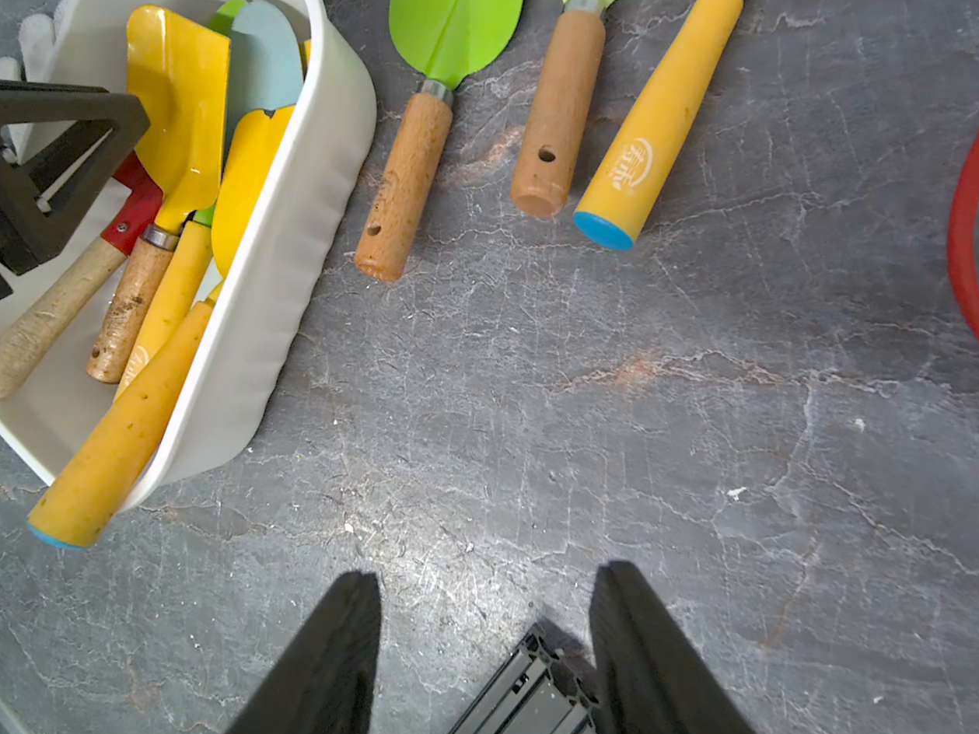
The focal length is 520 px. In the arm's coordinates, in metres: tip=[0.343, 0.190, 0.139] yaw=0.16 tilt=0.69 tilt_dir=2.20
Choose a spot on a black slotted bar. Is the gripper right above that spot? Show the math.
Black slotted bar: at (517, 725)
Spot straight below the gripper: (598, 489)
Offset right in the picture: about -0.029 m
Offset up in the picture: about -0.082 m
Picture right, in the arm's axes = (cos(yaw), sin(yaw)) = (cos(0.16), sin(0.16)) = (0.987, 0.159)
Picture up, in the arm's axes = (-sin(yaw), cos(yaw)) = (-0.159, 0.987)
Move = offset right * picture right + offset up * picture up = -0.029 * (0.987, 0.159) + (-0.082) * (-0.159, 0.987) = (-0.016, -0.086) m
Goal = tip + move = (0.343, 0.190) + (-0.016, -0.086) = (0.327, 0.104) m
Length of the move = sqrt((-0.016)^2 + (-0.086)^2) = 0.087 m
Lined up (within 0.02 m)? 0.087 >= 0.02, so no
